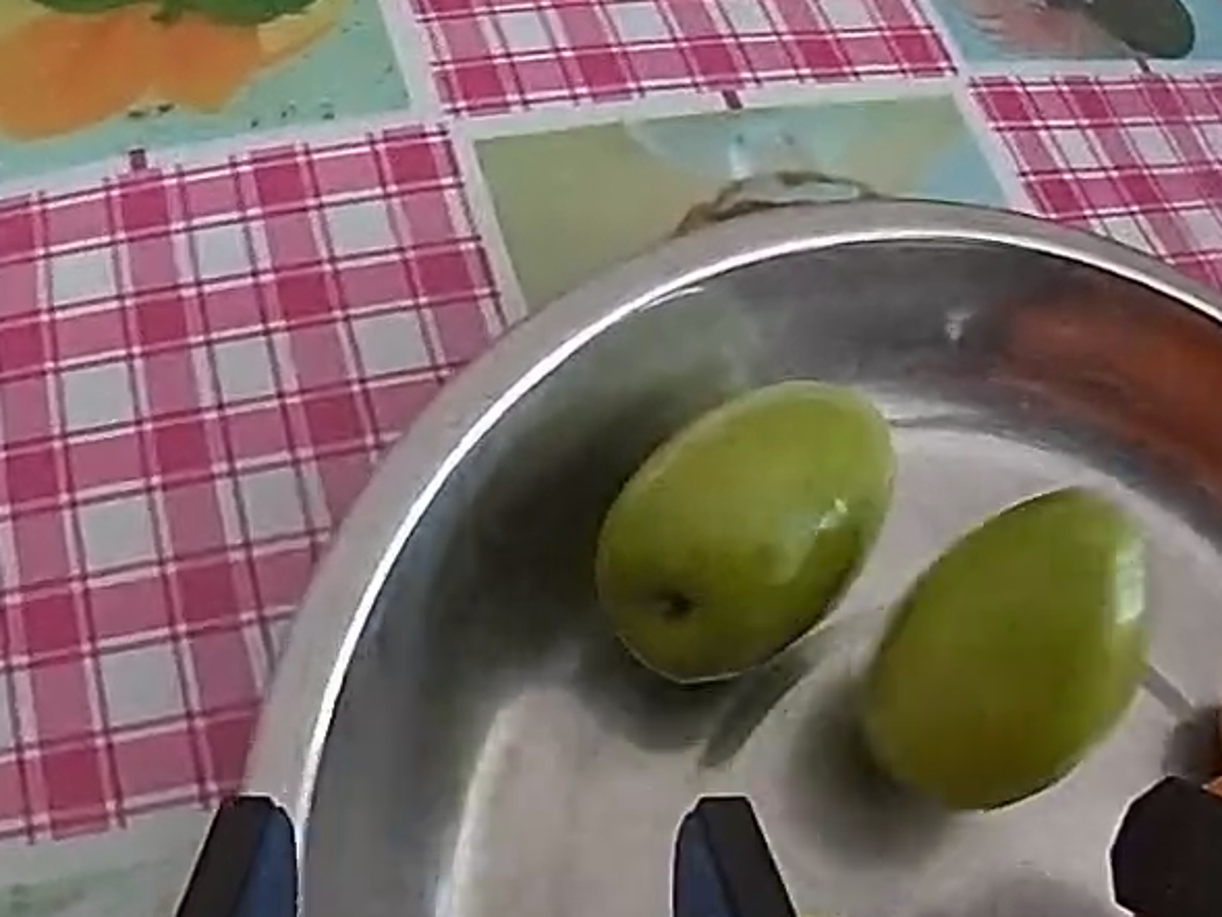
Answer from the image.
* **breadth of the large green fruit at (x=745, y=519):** 35 mm.
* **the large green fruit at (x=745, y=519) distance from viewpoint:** 179 mm.
